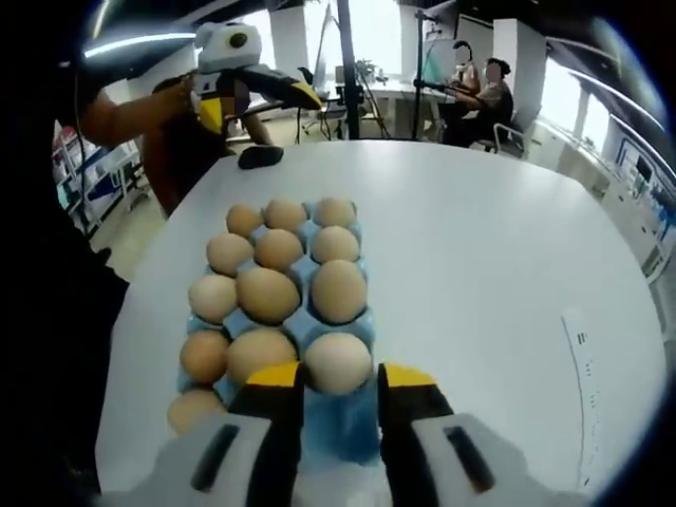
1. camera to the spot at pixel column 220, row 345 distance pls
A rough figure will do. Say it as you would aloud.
thirteen centimetres
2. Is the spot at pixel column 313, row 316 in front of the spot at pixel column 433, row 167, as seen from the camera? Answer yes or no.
yes
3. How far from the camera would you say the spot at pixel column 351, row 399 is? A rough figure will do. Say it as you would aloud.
eleven centimetres
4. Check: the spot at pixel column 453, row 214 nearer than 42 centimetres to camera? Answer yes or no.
yes
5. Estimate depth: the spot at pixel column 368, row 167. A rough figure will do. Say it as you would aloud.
thirty-six centimetres
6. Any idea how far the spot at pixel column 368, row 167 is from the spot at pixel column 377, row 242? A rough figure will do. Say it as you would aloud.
nineteen centimetres
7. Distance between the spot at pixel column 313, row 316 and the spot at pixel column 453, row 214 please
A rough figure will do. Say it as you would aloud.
twenty-three centimetres
